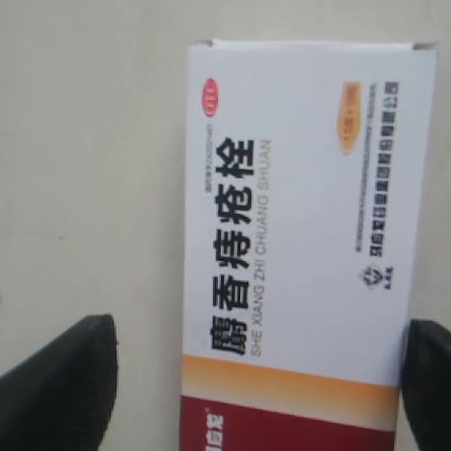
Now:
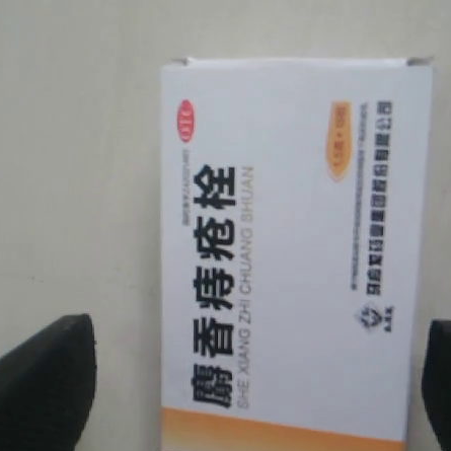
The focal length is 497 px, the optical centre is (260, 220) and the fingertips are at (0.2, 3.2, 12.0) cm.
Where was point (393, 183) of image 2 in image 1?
[397, 157]
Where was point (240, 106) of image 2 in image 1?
[260, 85]
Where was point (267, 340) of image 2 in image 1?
[279, 296]
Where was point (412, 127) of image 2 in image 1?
[417, 106]
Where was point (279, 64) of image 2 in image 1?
[296, 46]
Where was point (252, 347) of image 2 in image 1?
[265, 301]
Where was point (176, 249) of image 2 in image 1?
[199, 214]
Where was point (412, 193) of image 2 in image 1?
[414, 166]
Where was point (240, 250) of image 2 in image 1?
[257, 215]
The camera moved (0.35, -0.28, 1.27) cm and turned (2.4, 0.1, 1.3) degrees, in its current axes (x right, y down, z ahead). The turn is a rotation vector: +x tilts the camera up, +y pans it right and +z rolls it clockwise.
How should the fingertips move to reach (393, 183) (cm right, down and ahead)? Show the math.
Same point in image 1: (397, 157)
Lens distortion: small
With the camera's turn undone = (397, 157) rotated by (-2.4, -0.1, -1.3) degrees = (394, 175)
Disparity in y = 175 - 183 = -8 px, too small to triangulate
Estimated depth ~ 10.4 cm
Right of the camera = (x - centre x) * depth / focal length = (393 - 260) * 10.4 / 497 = 2.8 cm
Down from the camera = (y - centre y) * depth / focal length = (183 - 220) * 10.4 / 497 = -0.8 cm
From the fingertips = (right, down, depth) - fingertips = (2.8, -0.8, 10.4) - (0.2, 3.2, 12.0) = (2.6, -4.0, -1.6) cm
Between the fingers? no
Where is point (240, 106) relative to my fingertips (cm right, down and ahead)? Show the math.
Same point in image 1: (260, 85)
Lens distortion: small
With the camera's turn undone = (260, 85) rotated by (-2.4, -0.1, -1.3) degrees = (256, 107)
Disparity in x = 256 - 240 = 16 px
Pixels from centre = 256 - 260 = -4 px
Depth = (focal length * move right - pixels from centre * move ahead) / disparity = (497 * 0.35 - (-4) * 1.27) / 16 = (173.95 - (-5.08)) / 16 = 179.03 / 16 = 11.2 cm
Right of the camera = (x - centre x) * depth / focal length = (240 - 260) * 11.2 / 497 = -0.5 cm
Down from the camera = (y - centre y) * depth / focal length = (106 - 220) * 11.2 / 497 = -2.6 cm
From the fingertips = (right, down, depth) - fingertips = (-0.5, -2.6, 11.2) - (0.2, 3.2, 12.0) = (-0.7, -5.8, -0.8) cm
Between the fingers? no
